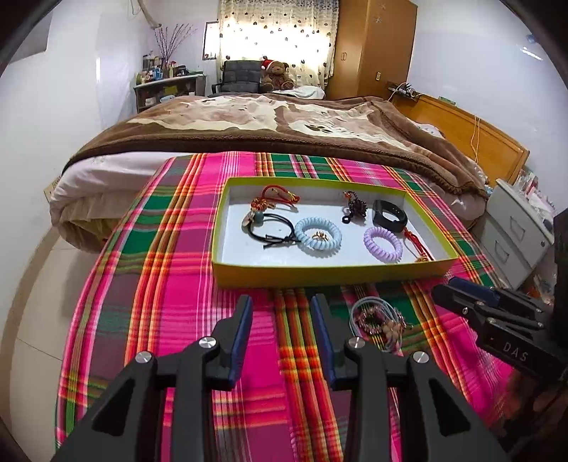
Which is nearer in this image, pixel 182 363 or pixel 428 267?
pixel 182 363

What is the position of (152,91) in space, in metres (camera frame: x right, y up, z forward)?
(-1.404, 1.679, 1.653)

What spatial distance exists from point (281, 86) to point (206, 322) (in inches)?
100.79

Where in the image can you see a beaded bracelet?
[378,321]

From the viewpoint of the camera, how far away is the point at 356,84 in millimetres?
1512

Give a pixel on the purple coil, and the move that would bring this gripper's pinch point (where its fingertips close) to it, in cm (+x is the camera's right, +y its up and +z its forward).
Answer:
[383, 245], offset (12.8, 3.4, 12.0)

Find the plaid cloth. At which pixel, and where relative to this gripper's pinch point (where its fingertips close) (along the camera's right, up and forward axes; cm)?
[149, 284], offset (-12.3, -0.3, 4.6)

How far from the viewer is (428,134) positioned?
84.6 cm

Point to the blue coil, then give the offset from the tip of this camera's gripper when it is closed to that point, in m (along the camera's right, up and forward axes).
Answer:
(318,234), offset (0.043, 0.046, 0.111)

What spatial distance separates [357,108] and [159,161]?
157.3 cm

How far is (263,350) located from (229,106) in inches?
49.44

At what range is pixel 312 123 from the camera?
94.0cm

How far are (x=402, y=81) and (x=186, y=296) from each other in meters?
2.436

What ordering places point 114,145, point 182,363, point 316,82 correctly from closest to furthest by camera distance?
point 182,363
point 114,145
point 316,82

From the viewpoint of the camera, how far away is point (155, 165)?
0.449 m

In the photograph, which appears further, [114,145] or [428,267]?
[114,145]

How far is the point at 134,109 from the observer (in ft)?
5.150

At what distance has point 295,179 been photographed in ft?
0.925

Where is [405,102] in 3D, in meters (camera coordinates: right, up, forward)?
(1.137, 1.289, 1.435)

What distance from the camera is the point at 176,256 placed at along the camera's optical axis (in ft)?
0.678

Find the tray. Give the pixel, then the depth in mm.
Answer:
(319, 275), 182 mm

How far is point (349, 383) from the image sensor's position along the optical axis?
0.207 feet
